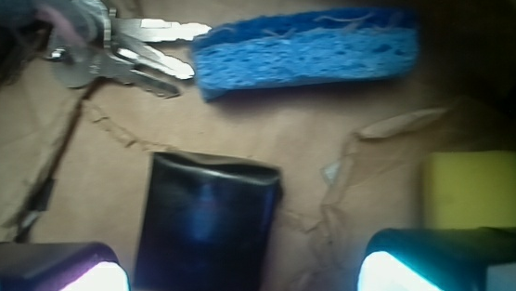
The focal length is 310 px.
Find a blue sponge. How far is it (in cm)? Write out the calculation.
Position in the image: (307, 52)
Opposite edges: (192, 64), (418, 35)
Apparent span = sqrt((418 - 192)**2 + (64 - 35)**2) = 228 px
True span ~ 6.7 cm
Distance = focal length * true span / apparent span = 310 * 6.7 / 228 = 9.1 cm
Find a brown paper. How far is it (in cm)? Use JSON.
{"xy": [316, 159], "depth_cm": 11.2}
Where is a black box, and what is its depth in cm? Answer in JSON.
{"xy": [208, 230], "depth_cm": 9.2}
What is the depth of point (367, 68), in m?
0.087
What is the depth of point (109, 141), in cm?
11.7
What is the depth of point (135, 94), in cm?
11.8
